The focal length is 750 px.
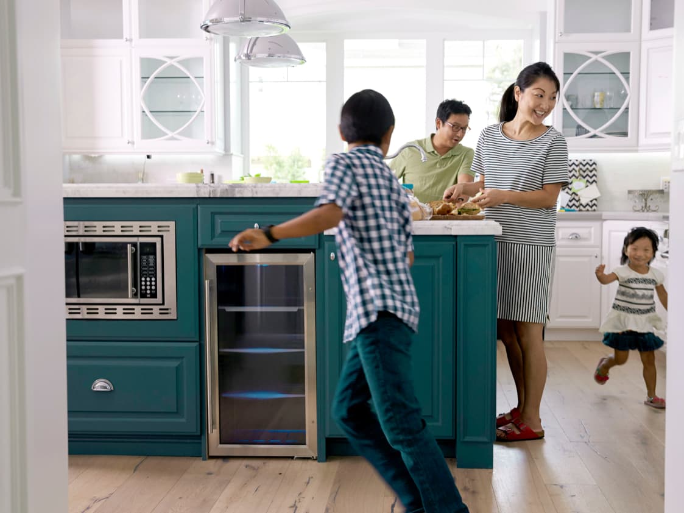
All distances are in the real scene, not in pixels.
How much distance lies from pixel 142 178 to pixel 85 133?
56 centimetres

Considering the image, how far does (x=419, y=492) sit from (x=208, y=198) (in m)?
1.38

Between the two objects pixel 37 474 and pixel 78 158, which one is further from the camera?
pixel 78 158

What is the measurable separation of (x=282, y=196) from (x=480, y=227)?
2.38 ft

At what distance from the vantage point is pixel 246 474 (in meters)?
2.64

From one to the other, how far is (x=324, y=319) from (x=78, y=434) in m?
1.06

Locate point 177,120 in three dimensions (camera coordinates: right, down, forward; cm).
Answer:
(-115, -95, 522)

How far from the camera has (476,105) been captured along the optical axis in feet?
19.3

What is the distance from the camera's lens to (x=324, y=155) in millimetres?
6019

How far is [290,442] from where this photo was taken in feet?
9.23

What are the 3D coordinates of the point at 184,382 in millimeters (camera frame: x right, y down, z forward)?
(-589, 472, 2797)

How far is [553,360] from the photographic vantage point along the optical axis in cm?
456

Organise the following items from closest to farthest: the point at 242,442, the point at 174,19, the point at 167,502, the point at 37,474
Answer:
the point at 37,474
the point at 167,502
the point at 242,442
the point at 174,19

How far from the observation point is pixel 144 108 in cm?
521

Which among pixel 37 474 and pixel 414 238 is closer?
pixel 37 474

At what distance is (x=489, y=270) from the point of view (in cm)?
264

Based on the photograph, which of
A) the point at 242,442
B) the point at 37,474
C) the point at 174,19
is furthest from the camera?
the point at 174,19

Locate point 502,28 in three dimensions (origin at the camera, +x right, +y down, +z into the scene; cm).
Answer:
(126, -179, 584)

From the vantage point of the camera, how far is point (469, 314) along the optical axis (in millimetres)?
2656

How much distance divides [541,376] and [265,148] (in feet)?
11.8

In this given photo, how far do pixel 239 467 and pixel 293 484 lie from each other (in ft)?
0.95

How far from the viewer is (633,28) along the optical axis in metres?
5.18

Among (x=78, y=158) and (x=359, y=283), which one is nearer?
(x=359, y=283)
